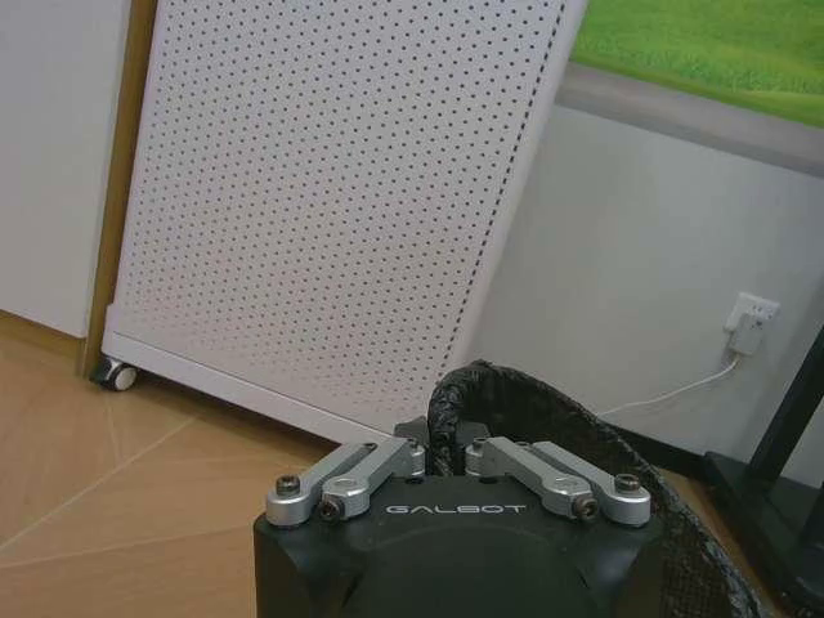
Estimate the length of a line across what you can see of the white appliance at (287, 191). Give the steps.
Real size ≈ 54.6 cm
Endpoints: (136, 166), (506, 228)
Size in the image = sqrt((506 - 136)^2 + (228 - 166)^2) = 375 px
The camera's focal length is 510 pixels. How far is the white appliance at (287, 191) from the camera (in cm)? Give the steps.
Distance = focal length * real size / size in the image = 510 * 54.6 / 375 = 74.3 cm
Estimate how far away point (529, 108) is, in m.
0.633
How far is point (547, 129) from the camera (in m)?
1.062
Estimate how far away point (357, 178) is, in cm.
68.6
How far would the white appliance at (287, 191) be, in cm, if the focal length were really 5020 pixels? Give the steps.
Distance = focal length * real size / size in the image = 5020 * 54.6 / 375 = 730.9 cm
